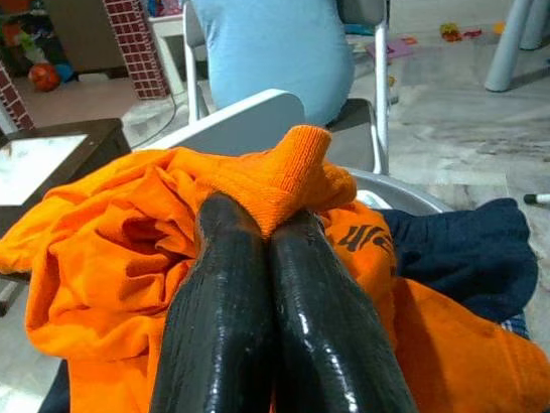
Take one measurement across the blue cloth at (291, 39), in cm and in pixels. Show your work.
Physical size ≈ 27.5 cm
Endpoints: (207, 39), (345, 39)
Size in pixels = 345 − 207 = 138 px
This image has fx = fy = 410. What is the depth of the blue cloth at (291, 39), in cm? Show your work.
Depth = focal length × physical size ÷ size in pixels = 410 × 27.5 ÷ 138 = 81.7 cm
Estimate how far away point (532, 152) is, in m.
1.268
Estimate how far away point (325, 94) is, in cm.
80.5
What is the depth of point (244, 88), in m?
0.836
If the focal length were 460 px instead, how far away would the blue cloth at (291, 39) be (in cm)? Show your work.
Depth = focal length × physical size ÷ size in pixels = 460 × 27.5 ÷ 138 = 91.7 cm
